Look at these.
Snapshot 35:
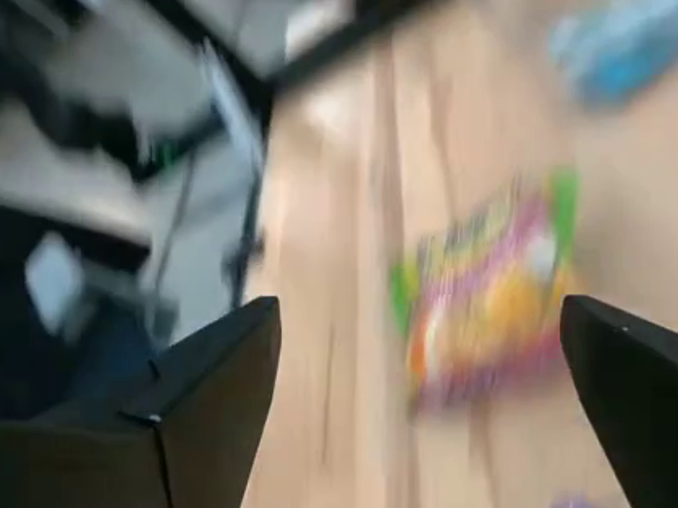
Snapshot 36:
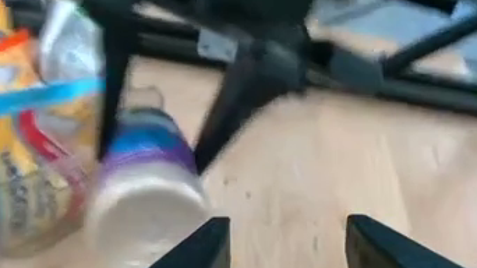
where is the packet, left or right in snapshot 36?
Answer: left
